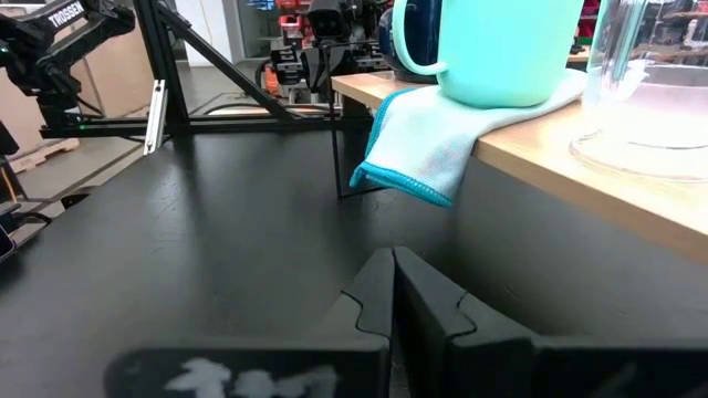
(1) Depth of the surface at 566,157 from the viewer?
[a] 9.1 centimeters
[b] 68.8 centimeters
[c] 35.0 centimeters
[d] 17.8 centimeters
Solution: d
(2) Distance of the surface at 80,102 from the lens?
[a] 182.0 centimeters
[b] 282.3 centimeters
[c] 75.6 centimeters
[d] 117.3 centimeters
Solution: c
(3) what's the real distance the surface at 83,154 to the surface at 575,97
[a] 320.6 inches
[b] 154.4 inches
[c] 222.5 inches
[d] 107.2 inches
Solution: b
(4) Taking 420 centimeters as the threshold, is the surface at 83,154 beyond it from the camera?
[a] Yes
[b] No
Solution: b
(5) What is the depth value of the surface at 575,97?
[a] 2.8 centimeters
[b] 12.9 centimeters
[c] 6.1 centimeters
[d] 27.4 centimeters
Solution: d
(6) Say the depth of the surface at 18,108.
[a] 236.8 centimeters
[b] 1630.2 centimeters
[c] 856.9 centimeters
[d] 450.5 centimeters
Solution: a
